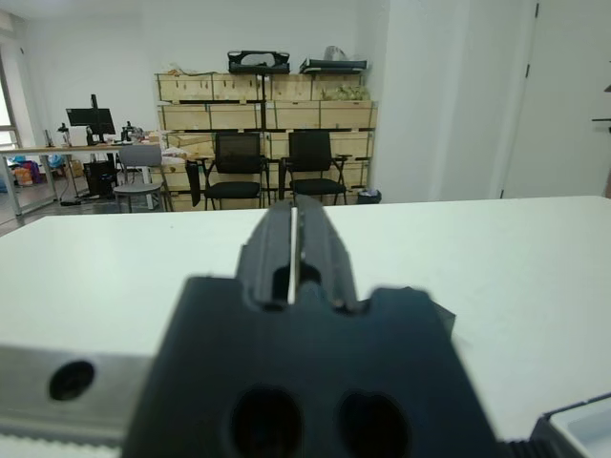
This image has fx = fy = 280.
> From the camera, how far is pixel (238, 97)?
2.77 meters
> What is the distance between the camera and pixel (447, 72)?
2.29 meters
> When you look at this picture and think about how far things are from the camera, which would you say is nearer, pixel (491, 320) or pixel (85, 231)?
pixel (491, 320)
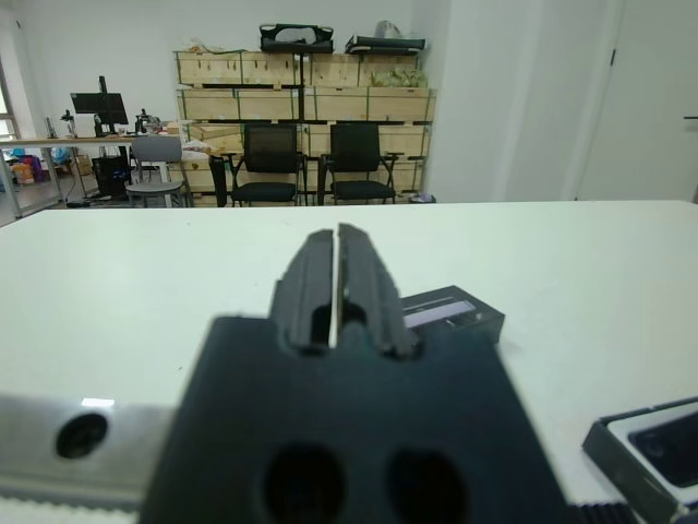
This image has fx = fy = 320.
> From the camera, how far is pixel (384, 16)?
2.80 meters
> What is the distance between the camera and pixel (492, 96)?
2.33 meters
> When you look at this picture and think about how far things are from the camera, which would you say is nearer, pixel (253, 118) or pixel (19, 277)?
pixel (19, 277)
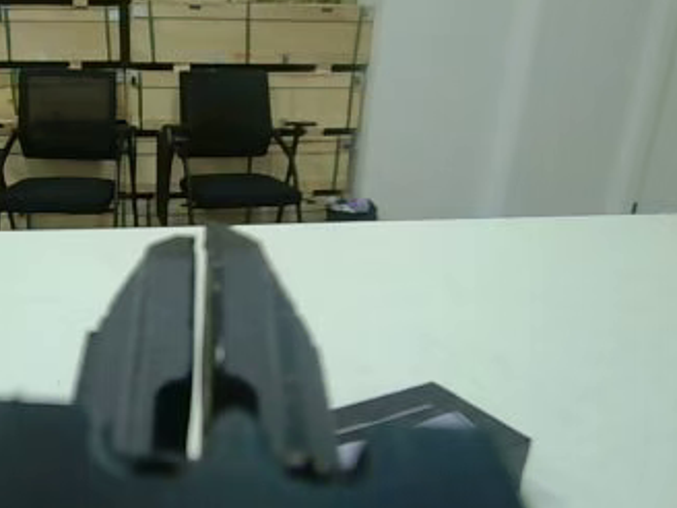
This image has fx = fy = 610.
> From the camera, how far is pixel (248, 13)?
2.77 meters
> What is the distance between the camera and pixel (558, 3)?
2.65 meters
